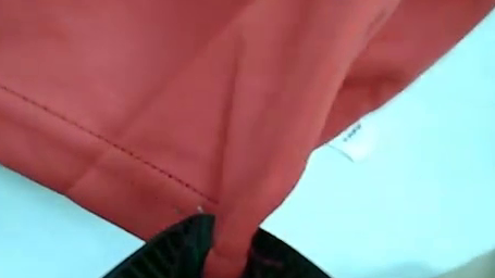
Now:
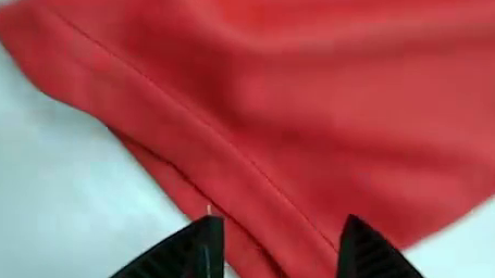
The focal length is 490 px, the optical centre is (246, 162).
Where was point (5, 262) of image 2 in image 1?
out of view
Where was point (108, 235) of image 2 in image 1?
out of view
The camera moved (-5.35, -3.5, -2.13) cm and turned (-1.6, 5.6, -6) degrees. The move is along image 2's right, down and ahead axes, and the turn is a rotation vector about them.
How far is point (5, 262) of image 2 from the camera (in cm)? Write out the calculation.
Match in image 1: out of view, so can't triangulate
Depth ≈ 18.1 cm
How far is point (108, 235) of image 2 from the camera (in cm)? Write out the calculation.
Match in image 1: out of view, so can't triangulate
Depth ≈ 18.1 cm
